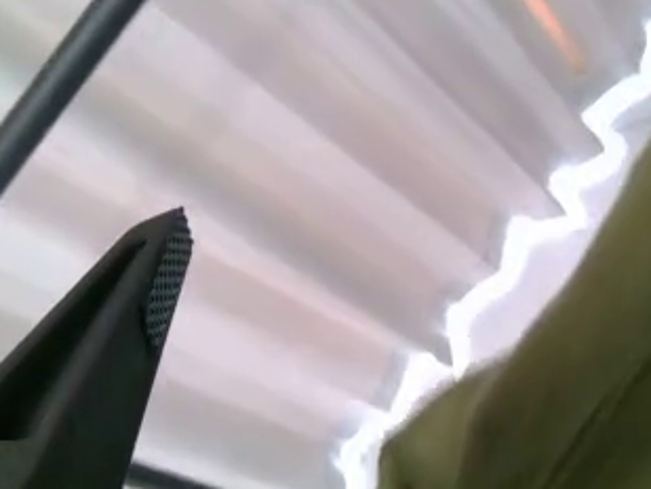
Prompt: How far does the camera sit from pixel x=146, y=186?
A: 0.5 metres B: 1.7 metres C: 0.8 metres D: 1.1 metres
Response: D: 1.1 metres

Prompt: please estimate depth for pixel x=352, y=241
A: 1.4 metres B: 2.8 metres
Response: A: 1.4 metres

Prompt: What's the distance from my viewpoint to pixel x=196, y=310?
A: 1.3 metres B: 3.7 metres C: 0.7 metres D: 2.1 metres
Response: A: 1.3 metres

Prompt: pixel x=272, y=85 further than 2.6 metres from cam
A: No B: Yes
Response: A: No

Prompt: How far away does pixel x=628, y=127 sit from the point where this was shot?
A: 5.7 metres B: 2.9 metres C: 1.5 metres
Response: C: 1.5 metres

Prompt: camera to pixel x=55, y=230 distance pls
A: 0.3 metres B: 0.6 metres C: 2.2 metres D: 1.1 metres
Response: D: 1.1 metres

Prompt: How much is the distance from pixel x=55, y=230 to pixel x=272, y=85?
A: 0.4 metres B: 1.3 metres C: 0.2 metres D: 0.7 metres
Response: A: 0.4 metres

